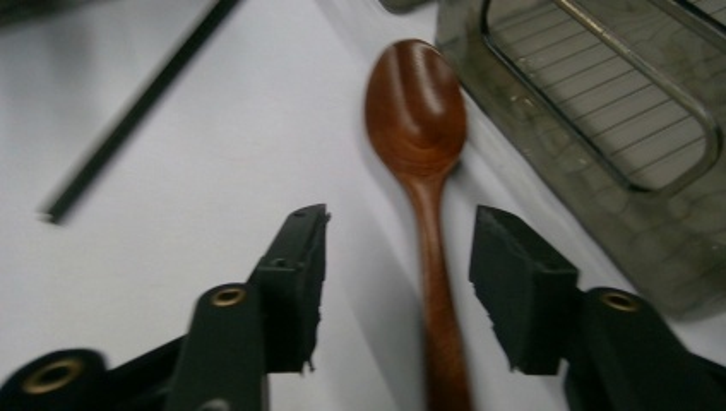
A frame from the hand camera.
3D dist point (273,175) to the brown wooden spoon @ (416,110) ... 0.066 metres.
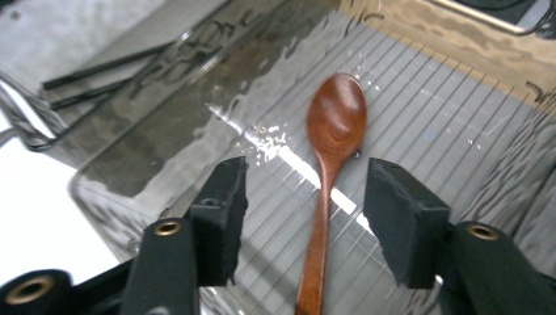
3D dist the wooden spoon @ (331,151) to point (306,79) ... 0.075 metres.
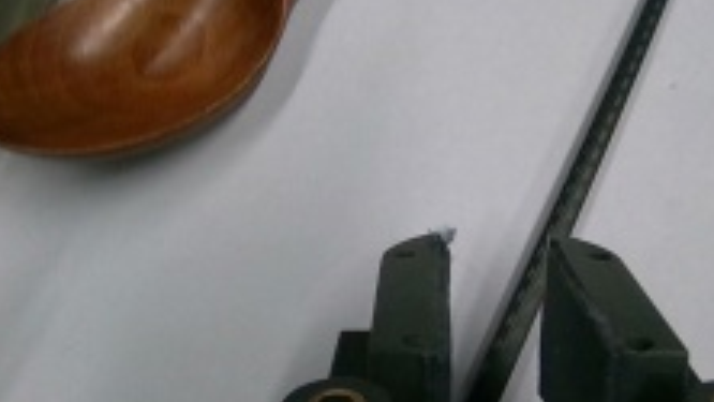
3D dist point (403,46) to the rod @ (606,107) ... 0.047 metres.
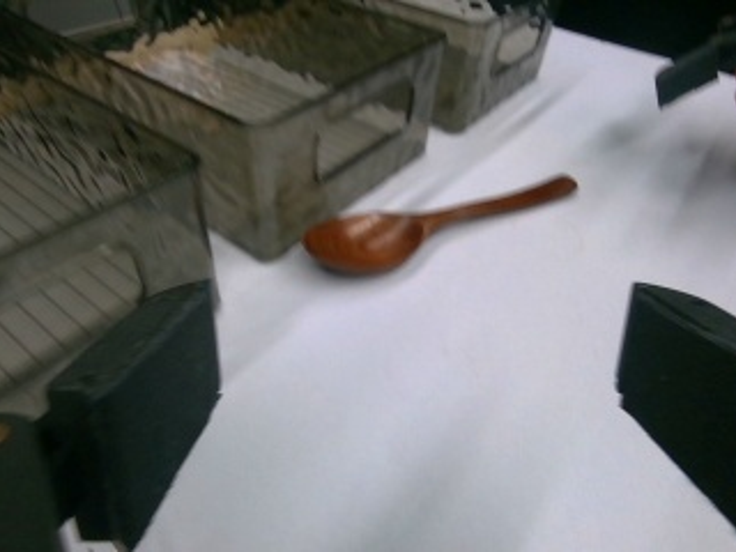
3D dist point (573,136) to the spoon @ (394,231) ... 0.196 metres.
